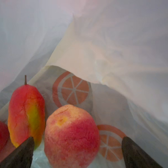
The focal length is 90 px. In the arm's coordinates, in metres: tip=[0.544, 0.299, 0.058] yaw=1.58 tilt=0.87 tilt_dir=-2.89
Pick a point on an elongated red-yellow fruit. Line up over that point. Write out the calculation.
Elongated red-yellow fruit: pixel (26, 116)
Where the gripper would land: (78, 139)
Gap right in the picture ≈ -0.064 m
Gap up in the picture ≈ 0.022 m
Picture right, in the arm's axes = (cos(yaw), sin(yaw)) = (cos(1.58), sin(1.58)) = (-0.009, 1.000)
Picture up, in the arm's axes = (-sin(yaw), cos(yaw)) = (-1.000, -0.009)
Move = gap right × picture right + gap up × picture up = -0.064 × (-0.009, 1.000) + 0.022 × (-1.000, -0.009) = (-0.021, -0.064) m
Target = tip + move = (0.544, 0.299) + (-0.021, -0.064) = (0.523, 0.235) m
Distance to move = √((-0.021)² + (-0.064)²) = 0.067 m
Lined up to begin with (within 0.02 m)? 0.067 ≥ 0.02, so no
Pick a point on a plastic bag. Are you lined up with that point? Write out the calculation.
Plastic bag: pixel (133, 58)
Where the gripper would land: (78, 139)
Gap right in the picture ≈ 0.078 m
Gap up in the picture ≈ 0.104 m
Picture right, in the arm's axes = (cos(yaw), sin(yaw)) = (cos(1.58), sin(1.58)) = (-0.009, 1.000)
Picture up, in the arm's axes = (-sin(yaw), cos(yaw)) = (-1.000, -0.009)
Move = gap right × picture right + gap up × picture up = 0.078 × (-0.009, 1.000) + 0.104 × (-1.000, -0.009) = (-0.105, 0.077) m
Target = tip + move = (0.544, 0.299) + (-0.105, 0.077) = (0.439, 0.376) m
Distance to move = √((-0.105)² + 0.077²) = 0.130 m
Lined up (within 0.02 m)? 0.130 ≥ 0.02, so no
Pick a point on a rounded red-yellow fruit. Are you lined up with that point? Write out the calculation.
Rounded red-yellow fruit: pixel (71, 135)
Where the gripper would land: (78, 139)
Gap right in the picture ≈ -0.006 m
Gap up in the picture ≈ 0.004 m
Picture right, in the arm's axes = (cos(yaw), sin(yaw)) = (cos(1.58), sin(1.58)) = (-0.009, 1.000)
Picture up, in the arm's axes = (-sin(yaw), cos(yaw)) = (-1.000, -0.009)
Move = gap right × picture right + gap up × picture up = -0.006 × (-0.009, 1.000) + 0.004 × (-1.000, -0.009) = (-0.004, -0.006) m
Target = tip + move = (0.544, 0.299) + (-0.004, -0.006) = (0.540, 0.293) m
Distance to move = √((-0.004)² + (-0.006)²) = 0.007 m
Lined up (within 0.02 m)? 0.007 < 0.02, so yes
